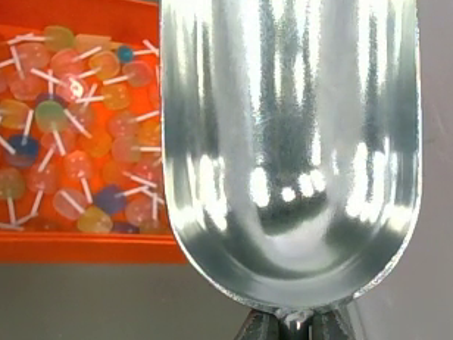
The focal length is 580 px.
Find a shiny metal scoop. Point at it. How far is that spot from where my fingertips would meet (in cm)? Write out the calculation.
Where the fingertips would meet: at (300, 311), depth ≈ 14.9 cm
Shiny metal scoop: at (290, 30), depth ≈ 12.2 cm
Forward = object depth - fingertip depth = 12.2 - 14.9 = -2.7 cm
Right of the fingertips ≈ -0.1 cm
Down from the fingertips ≈ -6.3 cm
Straight-line distance = √(forward² + right² + down²) = √((-2.7)² + (-0.1)² + (-6.3)²) = 6.9 cm
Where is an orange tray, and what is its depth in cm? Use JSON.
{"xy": [9, 6], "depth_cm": 40.9}
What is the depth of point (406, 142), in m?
0.131
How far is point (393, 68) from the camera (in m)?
0.128
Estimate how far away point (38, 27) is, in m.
0.435
